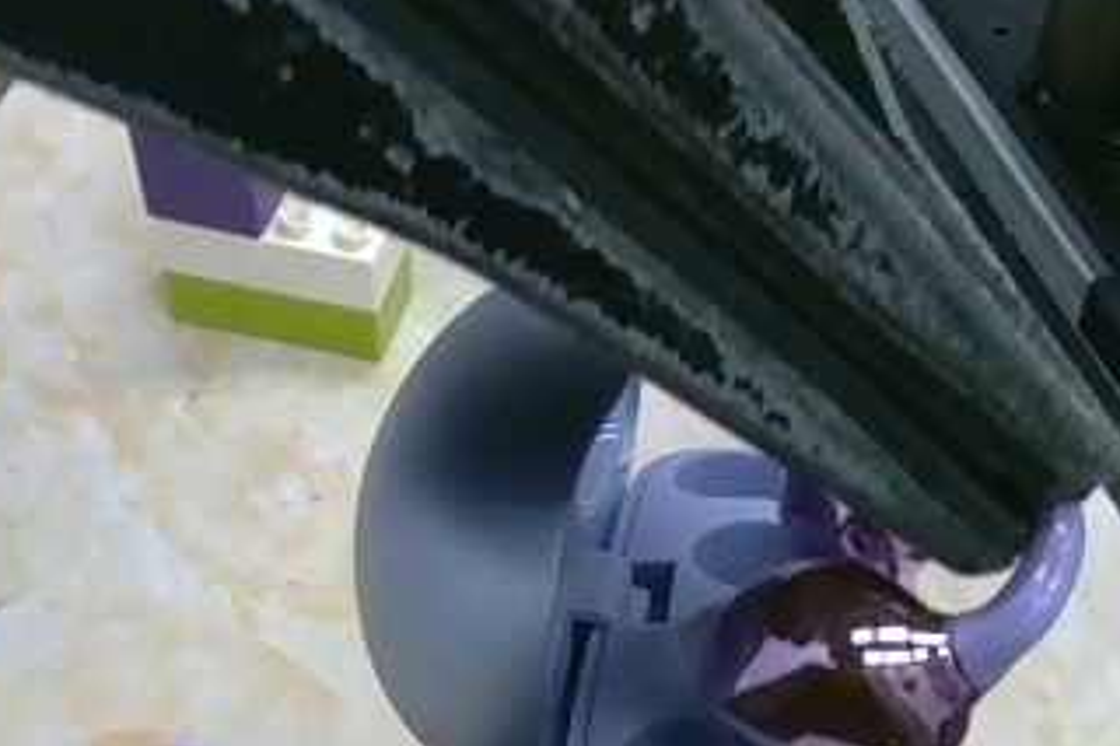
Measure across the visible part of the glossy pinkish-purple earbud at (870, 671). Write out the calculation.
Actual size ≈ 2.1 cm
Opposite edges: (714, 704), (1036, 638)
Apparent size = √((1036 - 714)² + (704 - 638)²) = 329 px
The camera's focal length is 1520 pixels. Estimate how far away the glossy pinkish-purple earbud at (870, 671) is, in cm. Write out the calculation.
Distance = focal length · actual size / apparent size = 1520 · 2.1 / 329 = 9.7 cm
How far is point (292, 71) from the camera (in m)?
0.07
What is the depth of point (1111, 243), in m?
0.51
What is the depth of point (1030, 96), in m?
0.54
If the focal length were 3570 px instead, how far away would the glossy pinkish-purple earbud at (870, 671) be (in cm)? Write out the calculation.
Distance = focal length · actual size / apparent size = 3570 · 2.1 / 329 = 22.8 cm
